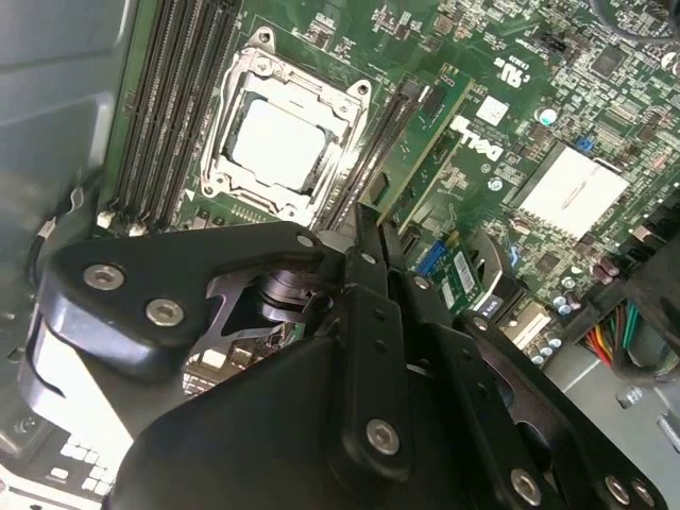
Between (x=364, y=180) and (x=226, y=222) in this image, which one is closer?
(x=364, y=180)

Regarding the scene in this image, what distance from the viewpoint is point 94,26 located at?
0.19 meters

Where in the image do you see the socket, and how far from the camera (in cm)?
[278, 137], 23.1 cm

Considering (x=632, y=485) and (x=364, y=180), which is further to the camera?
(x=364, y=180)

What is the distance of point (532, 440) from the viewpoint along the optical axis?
98mm

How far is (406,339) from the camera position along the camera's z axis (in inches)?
4.48

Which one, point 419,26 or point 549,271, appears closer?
point 419,26

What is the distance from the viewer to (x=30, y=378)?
0.267 ft

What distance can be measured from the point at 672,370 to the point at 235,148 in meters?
0.26

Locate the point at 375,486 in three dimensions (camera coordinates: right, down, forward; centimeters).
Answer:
(0.5, 3.4, 6.1)

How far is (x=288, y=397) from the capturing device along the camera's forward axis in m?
0.07

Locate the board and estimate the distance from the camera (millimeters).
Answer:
(594, 97), 217 millimeters

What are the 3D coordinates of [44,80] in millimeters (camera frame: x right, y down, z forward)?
(-121, -71, 172)

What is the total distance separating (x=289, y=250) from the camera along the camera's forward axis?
0.372 ft

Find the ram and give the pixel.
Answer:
[426,149]

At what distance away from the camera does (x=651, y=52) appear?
20.5cm

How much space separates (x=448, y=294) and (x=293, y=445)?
0.570 ft

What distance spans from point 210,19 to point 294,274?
0.16 m

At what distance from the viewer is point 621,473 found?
3.37 inches

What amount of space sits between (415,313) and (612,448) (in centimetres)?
5.3
